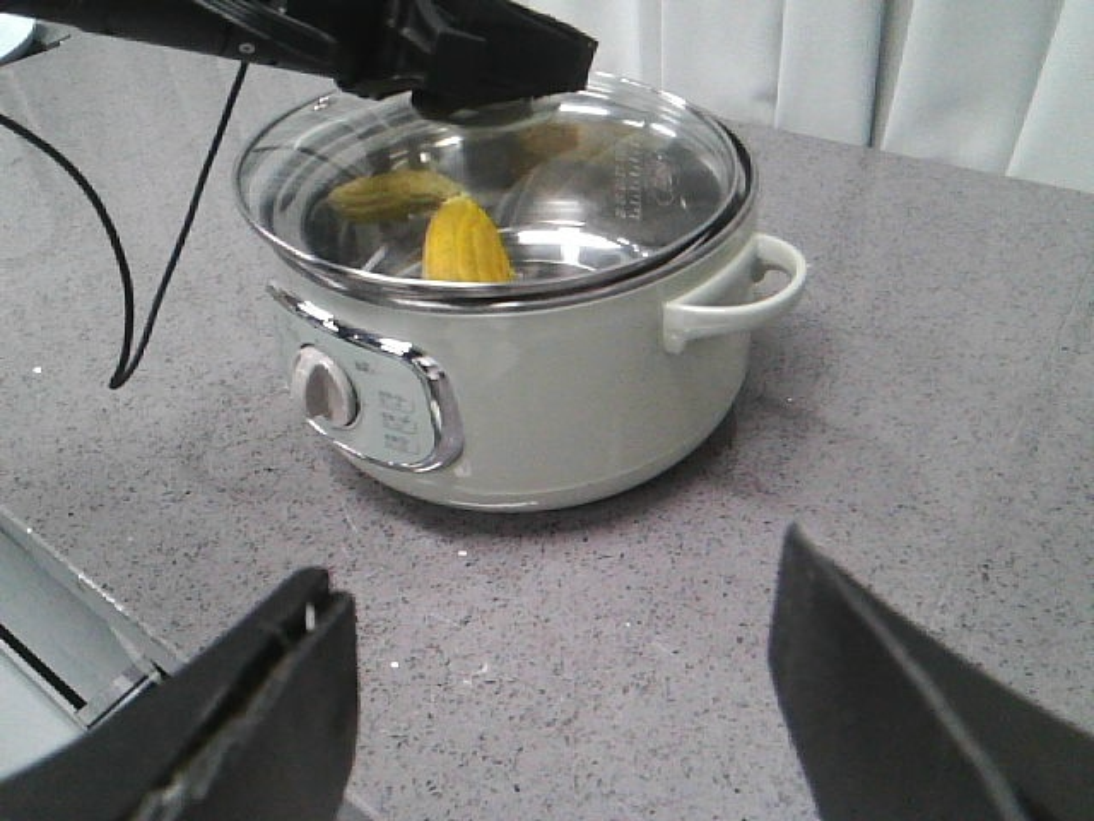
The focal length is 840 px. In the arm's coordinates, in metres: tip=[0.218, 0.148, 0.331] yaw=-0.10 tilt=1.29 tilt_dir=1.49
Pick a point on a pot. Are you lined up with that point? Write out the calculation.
Pot: pixel (529, 402)
Spot straight below the gripper: below the image
Offset right in the image ≈ -0.019 m
Offset up in the image ≈ 0.204 m
Image right, in the arm's axes = (cos(yaw), sin(yaw)) = (cos(-0.10), sin(-0.10)) = (0.995, -0.100)
Image up, in the arm's axes = (-sin(yaw), cos(yaw)) = (0.100, 0.995)
Move = offset right · image right + offset up · image up = -0.019 · (0.995, -0.100) + 0.204 · (0.100, 0.995) = (0.001, 0.205) m
Goal = tip + move = (0.218, 0.148) + (0.001, 0.205) = (0.219, 0.353) m
Length of the move = √(0.001² + 0.205²) = 0.205 m
Lined up (within 0.02 m)? 0.205 ≥ 0.02, so no
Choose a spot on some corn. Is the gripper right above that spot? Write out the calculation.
Corn: pixel (465, 245)
Spot straight below the gripper: below the image
Offset right in the image ≈ -0.053 m
Offset up in the image ≈ 0.330 m
Image right, in the arm's axes = (cos(yaw), sin(yaw)) = (cos(-0.10), sin(-0.10)) = (0.995, -0.100)
Image up, in the arm's axes = (-sin(yaw), cos(yaw)) = (0.100, 0.995)
Move = offset right · image right + offset up · image up = -0.053 · (0.995, -0.100) + 0.330 · (0.100, 0.995) = (-0.020, 0.334) m
Goal = tip + move = (0.218, 0.148) + (-0.020, 0.334) = (0.198, 0.482) m
Length of the move = √((-0.020)² + 0.334²) = 0.335 m
Lined up (within 0.02 m)? 0.335 ≥ 0.02, so no
